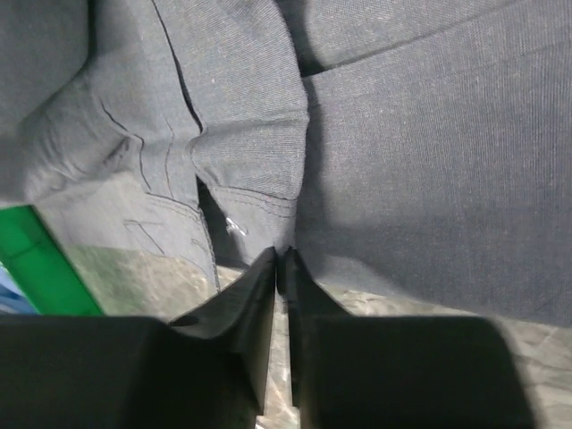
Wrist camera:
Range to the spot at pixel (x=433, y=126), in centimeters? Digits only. 10.0
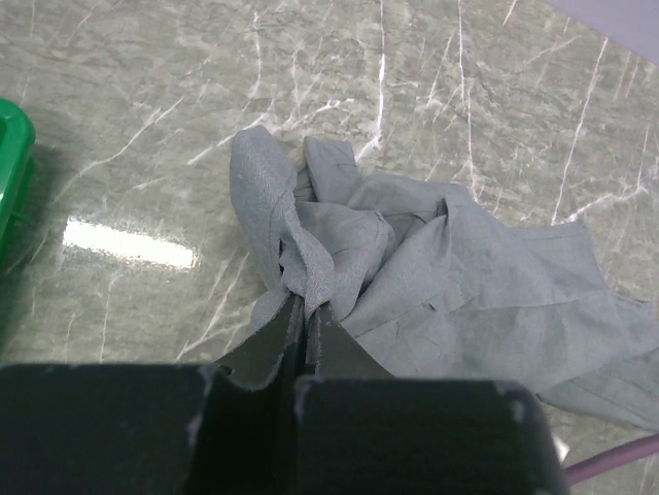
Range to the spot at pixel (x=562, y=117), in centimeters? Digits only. 48.9
